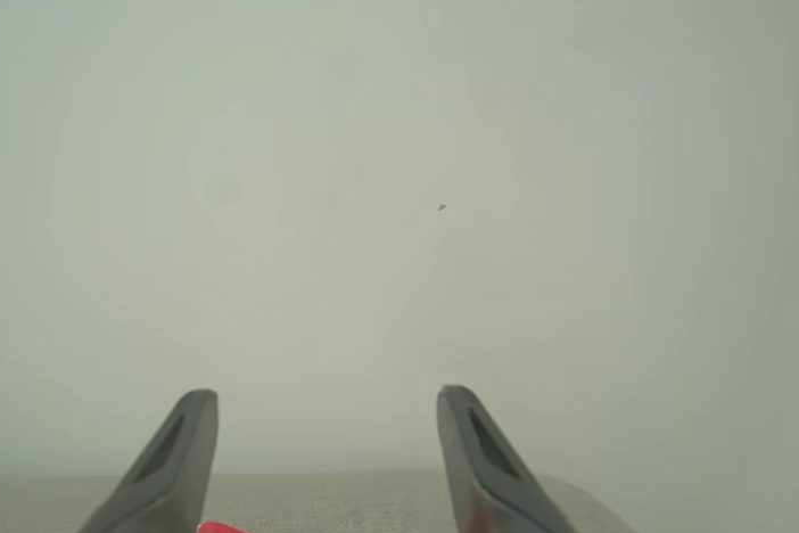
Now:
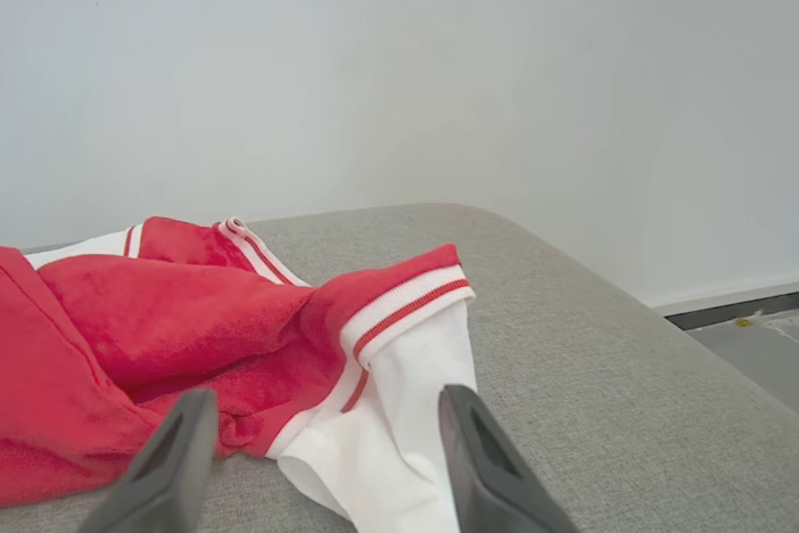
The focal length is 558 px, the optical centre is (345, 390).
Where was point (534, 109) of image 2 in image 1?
[638, 369]
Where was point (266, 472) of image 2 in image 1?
out of view
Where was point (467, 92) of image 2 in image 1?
[568, 348]
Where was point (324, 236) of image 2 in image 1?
[405, 532]
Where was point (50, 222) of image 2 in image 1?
[121, 427]
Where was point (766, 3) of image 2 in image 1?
out of view
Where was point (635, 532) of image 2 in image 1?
out of view
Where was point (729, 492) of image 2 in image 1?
out of view
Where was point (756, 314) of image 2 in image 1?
out of view
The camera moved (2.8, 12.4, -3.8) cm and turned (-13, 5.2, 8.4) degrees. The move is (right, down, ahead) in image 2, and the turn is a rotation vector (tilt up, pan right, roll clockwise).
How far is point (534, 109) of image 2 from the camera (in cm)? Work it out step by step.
In image 1: (638, 369)
Lens distortion: small
Without the rotation = (638, 369) rotated by (13, -5.2, -8.4) degrees = (572, 203)
Shift in y = 203 − 109 = 94 px
Pixels from centre = 203 − 390 = -187 px
Depth = (focal length × move down − pixels from centre × move ahead) / shift = (558 × 12.4 − (-187) × (-3.8)) / 94 = (6919.2 − 710.6) / 94 = 6208.6 / 94 = 66.0 cm
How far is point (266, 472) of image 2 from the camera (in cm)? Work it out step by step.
In image 1: out of view, so can't triangulate
Estimated depth ≈ 23.3 cm
